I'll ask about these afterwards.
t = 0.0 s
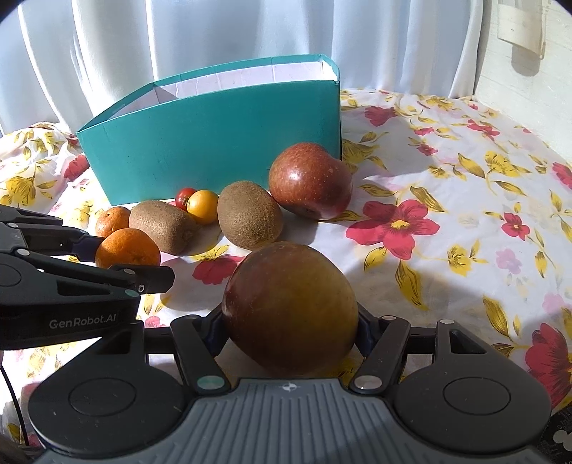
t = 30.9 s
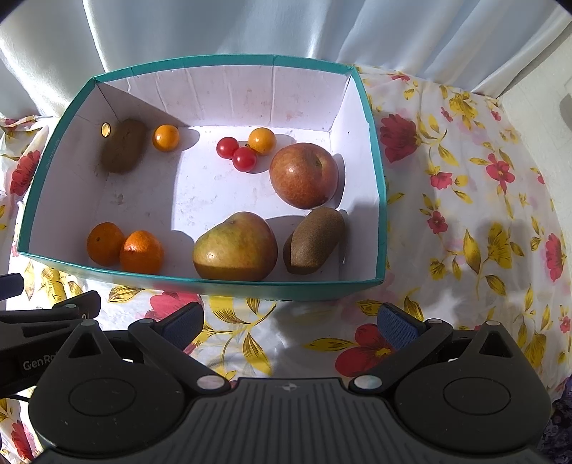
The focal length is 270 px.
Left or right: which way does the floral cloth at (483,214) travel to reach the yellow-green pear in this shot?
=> Left.
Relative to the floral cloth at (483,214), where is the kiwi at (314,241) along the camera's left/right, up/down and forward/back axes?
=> 24.9 centimetres to the left, 3.7 centimetres down, 7.8 centimetres back.
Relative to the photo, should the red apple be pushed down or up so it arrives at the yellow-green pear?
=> Down.
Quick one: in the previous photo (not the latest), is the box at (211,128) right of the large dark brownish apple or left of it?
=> Left.
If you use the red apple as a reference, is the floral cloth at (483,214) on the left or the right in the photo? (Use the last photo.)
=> Right.
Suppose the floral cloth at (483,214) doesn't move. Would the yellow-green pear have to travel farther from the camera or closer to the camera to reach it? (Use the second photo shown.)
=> Farther.
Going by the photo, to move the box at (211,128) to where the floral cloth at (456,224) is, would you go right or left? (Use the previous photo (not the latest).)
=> Right.
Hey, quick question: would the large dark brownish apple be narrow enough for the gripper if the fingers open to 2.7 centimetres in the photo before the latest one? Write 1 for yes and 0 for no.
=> 0
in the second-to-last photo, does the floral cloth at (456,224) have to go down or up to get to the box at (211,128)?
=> Up.
